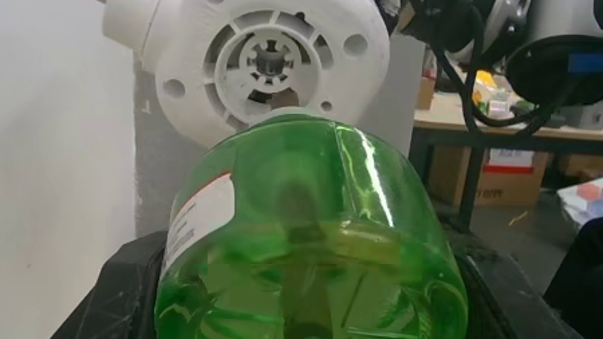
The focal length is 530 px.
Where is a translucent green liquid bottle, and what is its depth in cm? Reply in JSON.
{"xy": [311, 306], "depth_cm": 6.9}
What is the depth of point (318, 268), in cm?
6.6
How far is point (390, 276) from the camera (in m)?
0.066
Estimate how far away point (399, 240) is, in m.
0.064
